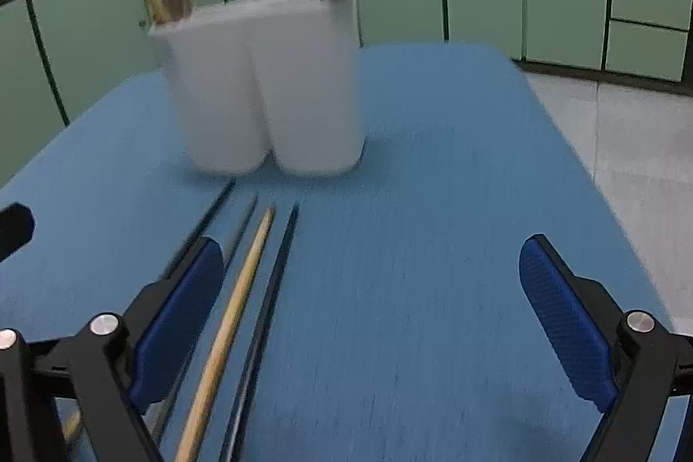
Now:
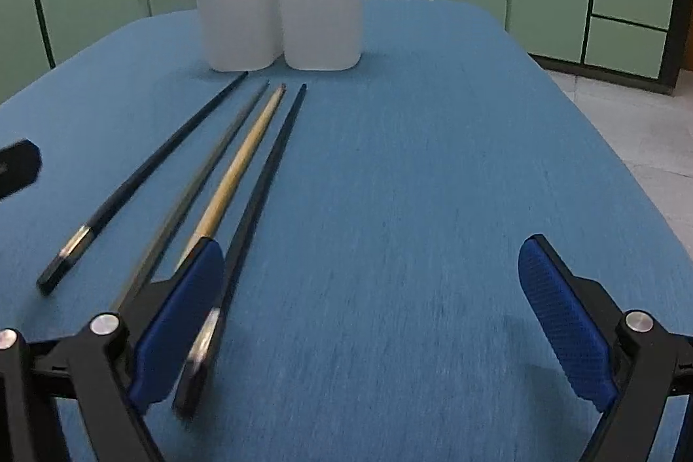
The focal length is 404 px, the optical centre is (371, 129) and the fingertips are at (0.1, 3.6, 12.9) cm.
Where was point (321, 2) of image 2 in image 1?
[310, 99]
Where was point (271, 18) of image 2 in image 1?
[255, 112]
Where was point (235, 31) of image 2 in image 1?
[217, 128]
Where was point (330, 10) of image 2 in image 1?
[321, 107]
